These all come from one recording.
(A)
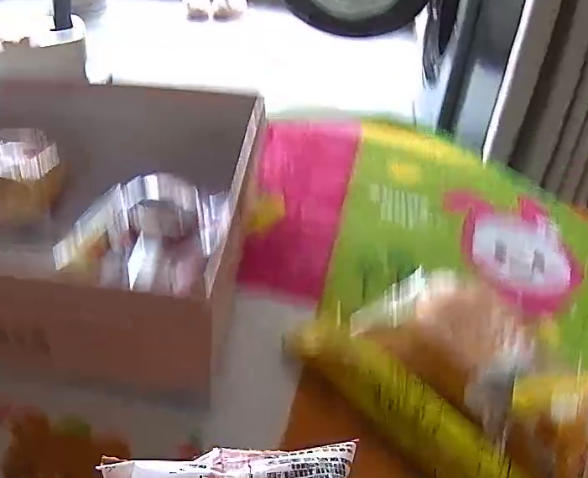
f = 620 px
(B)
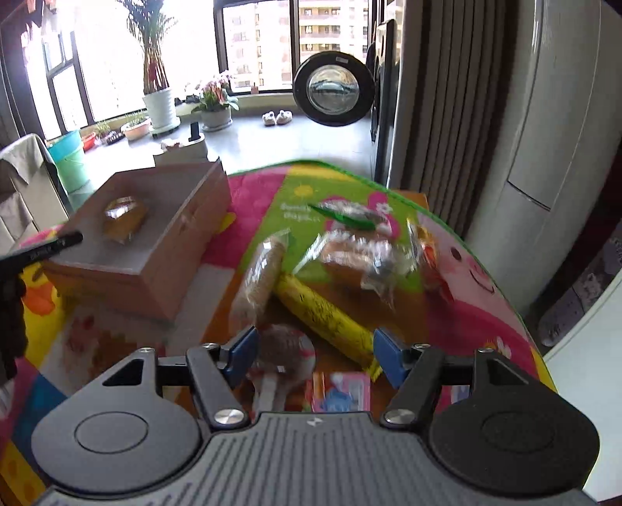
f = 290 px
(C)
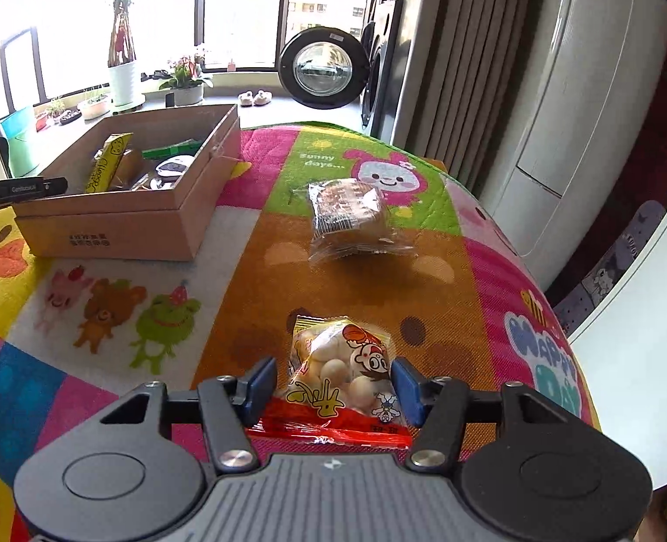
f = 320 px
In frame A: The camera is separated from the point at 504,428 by 26.3 cm.
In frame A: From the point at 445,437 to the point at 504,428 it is 2.9 cm.
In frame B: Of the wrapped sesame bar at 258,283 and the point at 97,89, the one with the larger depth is the point at 97,89.
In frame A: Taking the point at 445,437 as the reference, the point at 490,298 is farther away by 5.4 cm.
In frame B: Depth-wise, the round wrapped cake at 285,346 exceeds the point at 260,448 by 18.5 cm.
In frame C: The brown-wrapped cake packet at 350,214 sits 25.2 cm from the camera.
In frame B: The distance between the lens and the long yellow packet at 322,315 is 23.3 cm.
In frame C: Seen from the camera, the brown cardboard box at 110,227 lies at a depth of 21.4 cm.
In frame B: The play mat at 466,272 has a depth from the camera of 30.5 cm.
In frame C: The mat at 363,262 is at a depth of 26.2 cm.
